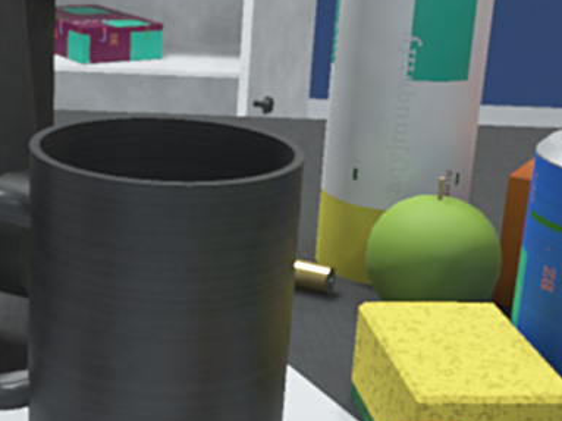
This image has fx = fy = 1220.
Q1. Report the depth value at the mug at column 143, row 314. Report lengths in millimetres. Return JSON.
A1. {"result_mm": 366}

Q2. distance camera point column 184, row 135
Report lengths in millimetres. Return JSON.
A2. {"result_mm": 438}

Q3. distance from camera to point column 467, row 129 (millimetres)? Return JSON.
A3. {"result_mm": 609}

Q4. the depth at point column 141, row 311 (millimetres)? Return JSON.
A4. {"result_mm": 366}

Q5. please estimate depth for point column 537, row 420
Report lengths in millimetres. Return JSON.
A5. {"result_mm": 411}

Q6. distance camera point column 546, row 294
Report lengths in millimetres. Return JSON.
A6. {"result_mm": 456}

